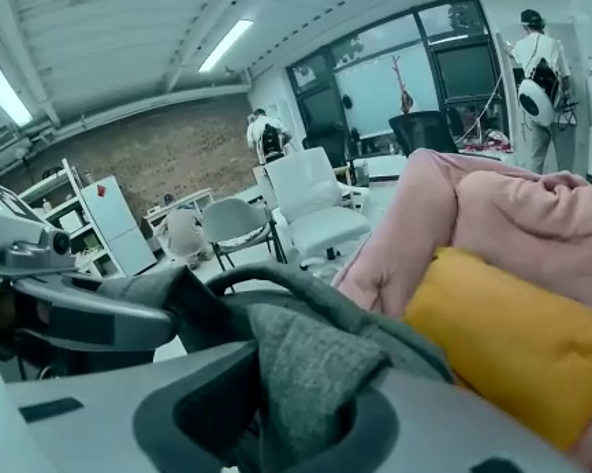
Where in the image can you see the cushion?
(520,336)

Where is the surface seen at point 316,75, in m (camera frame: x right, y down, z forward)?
(0.463, -3.111, 3.460)

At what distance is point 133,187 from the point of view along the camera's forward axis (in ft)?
9.46

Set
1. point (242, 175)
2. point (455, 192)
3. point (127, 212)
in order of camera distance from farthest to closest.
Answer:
point (242, 175) > point (127, 212) > point (455, 192)

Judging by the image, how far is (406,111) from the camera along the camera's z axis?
7.267ft

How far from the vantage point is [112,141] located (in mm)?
2533

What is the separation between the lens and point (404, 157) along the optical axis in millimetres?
3172

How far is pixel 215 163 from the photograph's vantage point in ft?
13.15

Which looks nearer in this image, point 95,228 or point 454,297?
point 454,297

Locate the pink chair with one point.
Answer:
(540, 220)

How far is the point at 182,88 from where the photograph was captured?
3.07 metres

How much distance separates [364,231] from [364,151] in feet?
10.42

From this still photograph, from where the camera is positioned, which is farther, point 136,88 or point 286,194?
point 136,88

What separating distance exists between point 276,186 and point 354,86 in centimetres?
318.4

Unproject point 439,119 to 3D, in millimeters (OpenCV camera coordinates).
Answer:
(1074, -853, 1274)

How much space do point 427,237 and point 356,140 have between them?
396.7 centimetres

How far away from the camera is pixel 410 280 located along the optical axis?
0.39 metres

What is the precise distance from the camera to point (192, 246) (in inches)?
85.94

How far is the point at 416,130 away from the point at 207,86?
13.119 ft
